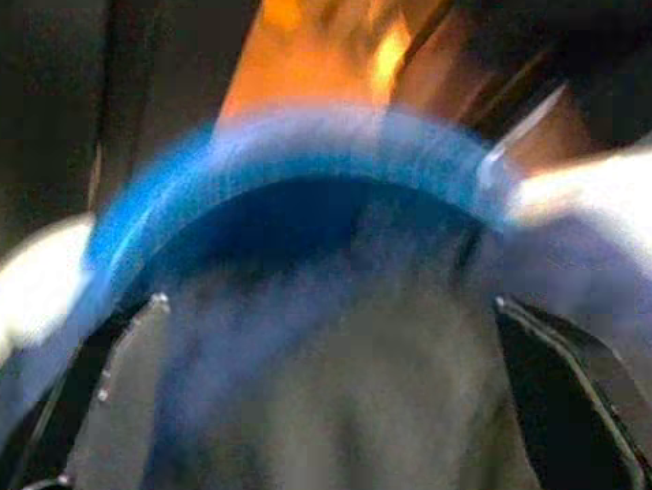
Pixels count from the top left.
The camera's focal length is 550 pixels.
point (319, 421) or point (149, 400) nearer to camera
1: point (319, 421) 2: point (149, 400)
2

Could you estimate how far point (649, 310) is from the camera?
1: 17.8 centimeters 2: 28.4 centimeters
2

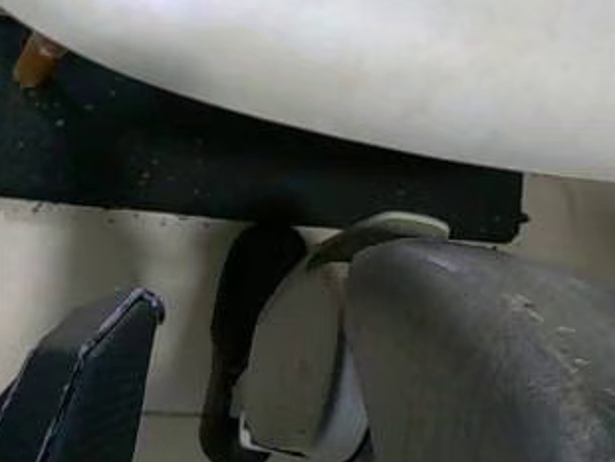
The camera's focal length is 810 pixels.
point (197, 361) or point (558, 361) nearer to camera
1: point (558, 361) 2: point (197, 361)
1

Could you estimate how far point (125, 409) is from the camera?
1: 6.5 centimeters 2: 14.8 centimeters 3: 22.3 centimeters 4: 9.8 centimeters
4

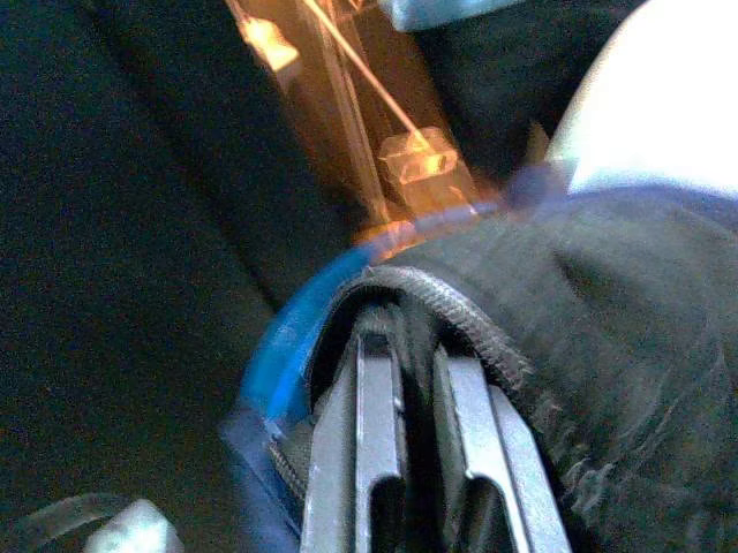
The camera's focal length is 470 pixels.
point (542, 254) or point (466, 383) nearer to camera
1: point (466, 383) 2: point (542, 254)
1

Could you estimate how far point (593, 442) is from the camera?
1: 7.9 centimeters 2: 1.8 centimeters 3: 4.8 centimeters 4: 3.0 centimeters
1

